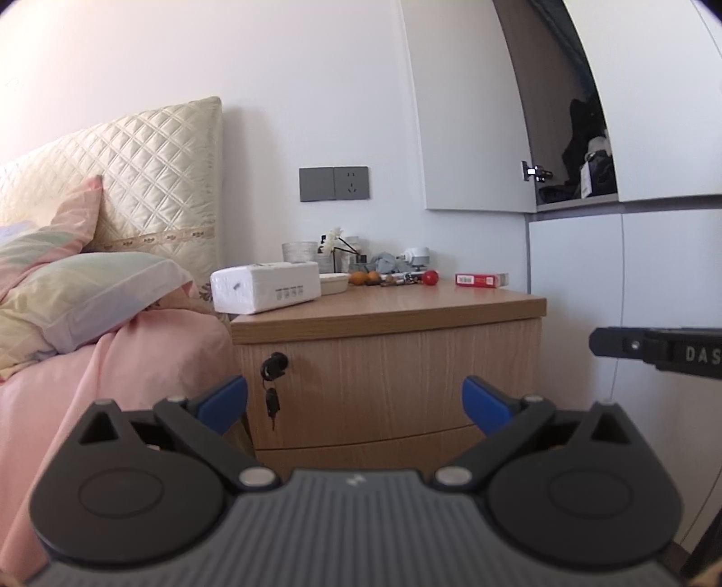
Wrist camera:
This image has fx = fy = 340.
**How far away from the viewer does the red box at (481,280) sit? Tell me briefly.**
The camera is 21.5 in from the red box at (481,280).

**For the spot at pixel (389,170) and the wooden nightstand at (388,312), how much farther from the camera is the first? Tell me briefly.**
Roughly 17.0 in farther from the camera.

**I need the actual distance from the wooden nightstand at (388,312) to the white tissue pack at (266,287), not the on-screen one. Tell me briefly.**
I get 6.1 in.

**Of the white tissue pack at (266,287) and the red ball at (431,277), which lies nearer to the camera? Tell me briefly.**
Closer: the white tissue pack

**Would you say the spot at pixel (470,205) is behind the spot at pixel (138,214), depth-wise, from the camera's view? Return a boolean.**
true

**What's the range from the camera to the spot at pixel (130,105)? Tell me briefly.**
Looks like 25.7 in.

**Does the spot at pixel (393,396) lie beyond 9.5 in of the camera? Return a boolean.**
true

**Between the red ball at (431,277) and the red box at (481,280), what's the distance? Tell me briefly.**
Around 4.1 in.

